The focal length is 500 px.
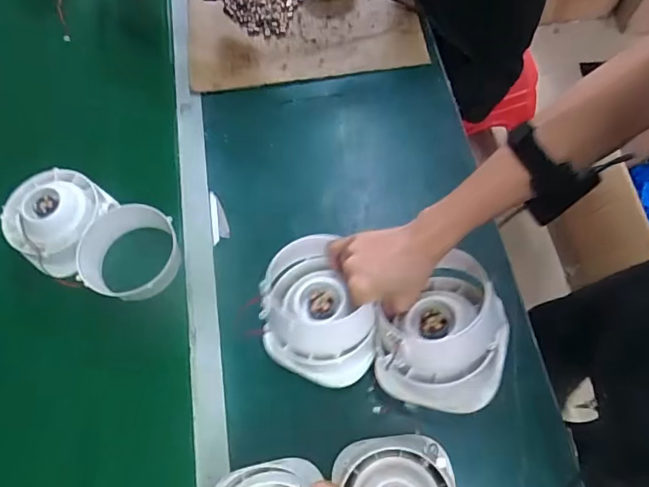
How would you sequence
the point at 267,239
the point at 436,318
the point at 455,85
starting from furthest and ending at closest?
the point at 455,85, the point at 267,239, the point at 436,318

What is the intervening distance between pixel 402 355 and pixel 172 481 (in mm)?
841

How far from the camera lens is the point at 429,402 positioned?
0.524m

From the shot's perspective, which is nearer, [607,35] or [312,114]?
[312,114]

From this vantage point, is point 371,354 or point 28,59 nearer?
point 371,354

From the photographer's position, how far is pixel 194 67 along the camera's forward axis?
83.1 cm

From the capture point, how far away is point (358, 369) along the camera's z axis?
22.56 inches

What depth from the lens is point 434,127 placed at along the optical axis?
74.3 centimetres

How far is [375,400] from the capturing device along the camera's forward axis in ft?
1.967

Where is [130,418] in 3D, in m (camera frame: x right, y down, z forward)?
(-0.412, 0.373, 1.081)

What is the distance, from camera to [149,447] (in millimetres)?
1106

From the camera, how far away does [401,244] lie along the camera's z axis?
485 mm

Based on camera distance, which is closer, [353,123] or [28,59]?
[353,123]

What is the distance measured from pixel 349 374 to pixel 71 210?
17.15 inches

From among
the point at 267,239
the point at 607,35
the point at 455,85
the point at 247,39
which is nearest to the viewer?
the point at 267,239

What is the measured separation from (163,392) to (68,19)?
2.477ft

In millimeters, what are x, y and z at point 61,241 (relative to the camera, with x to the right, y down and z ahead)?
(-349, -3, 679)

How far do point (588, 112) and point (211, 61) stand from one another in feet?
2.069

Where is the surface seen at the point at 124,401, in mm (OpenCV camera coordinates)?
(-424, 336, 1082)

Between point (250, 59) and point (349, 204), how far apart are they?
1.022 ft

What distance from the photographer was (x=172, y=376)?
111.5 centimetres

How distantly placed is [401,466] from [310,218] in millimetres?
350

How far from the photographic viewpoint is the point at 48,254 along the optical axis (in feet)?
2.254
